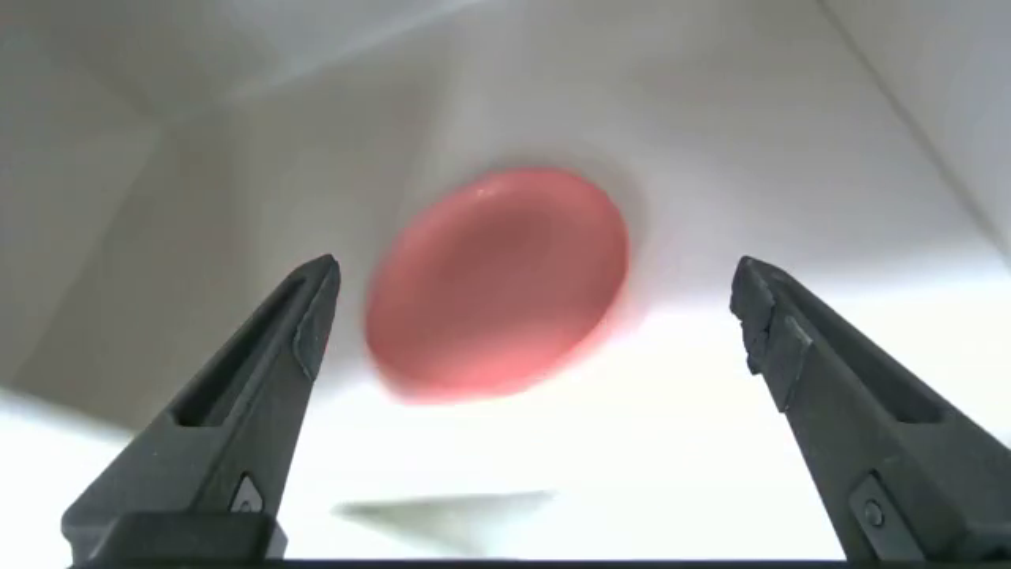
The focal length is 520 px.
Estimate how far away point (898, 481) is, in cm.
6.8
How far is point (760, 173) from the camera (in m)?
0.275
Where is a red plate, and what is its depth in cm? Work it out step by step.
Location: (499, 275)
Edge pixels: (378, 365), (614, 207)
Apparent size = √((614 − 378)² + (365 − 207)²) = 284 px
Actual size ≈ 16.3 cm
Depth = focal length × actual size / apparent size = 520 × 16.3 / 284 = 29.8 cm
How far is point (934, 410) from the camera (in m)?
0.074
